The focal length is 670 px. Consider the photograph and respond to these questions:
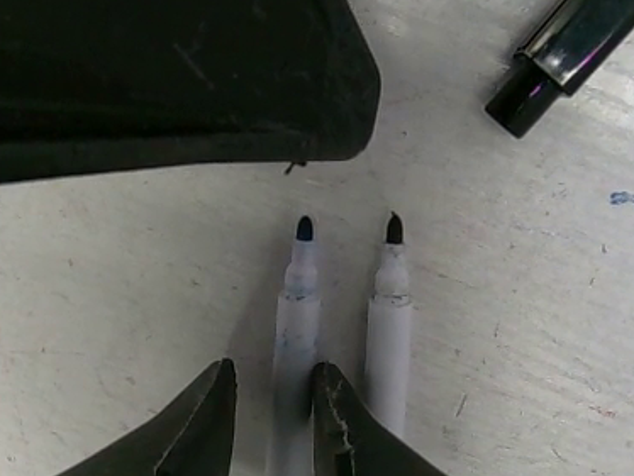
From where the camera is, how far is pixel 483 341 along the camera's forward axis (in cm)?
14.0

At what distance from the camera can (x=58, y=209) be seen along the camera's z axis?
0.487 feet

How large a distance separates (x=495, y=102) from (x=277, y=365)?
69 mm

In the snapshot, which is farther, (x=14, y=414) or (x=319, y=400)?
(x=14, y=414)

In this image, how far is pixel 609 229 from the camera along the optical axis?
0.13 meters

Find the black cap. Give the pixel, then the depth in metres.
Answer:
[592,14], 0.113 metres

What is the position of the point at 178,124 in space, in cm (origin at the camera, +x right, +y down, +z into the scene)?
(-1.5, -1.2, 7.4)

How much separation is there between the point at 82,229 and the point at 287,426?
6.4 cm

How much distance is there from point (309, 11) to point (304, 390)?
8.7 cm

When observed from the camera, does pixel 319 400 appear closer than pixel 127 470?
No

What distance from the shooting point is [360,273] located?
14.1 centimetres

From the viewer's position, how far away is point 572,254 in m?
0.13

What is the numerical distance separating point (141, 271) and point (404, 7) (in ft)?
0.26

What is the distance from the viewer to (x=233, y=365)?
147mm

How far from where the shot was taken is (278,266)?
143mm

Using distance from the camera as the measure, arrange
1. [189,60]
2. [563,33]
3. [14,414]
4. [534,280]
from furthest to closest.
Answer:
[14,414] → [534,280] → [563,33] → [189,60]

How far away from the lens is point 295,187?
0.14 meters

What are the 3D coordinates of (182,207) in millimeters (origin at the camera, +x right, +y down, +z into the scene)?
(-29, -6, 144)
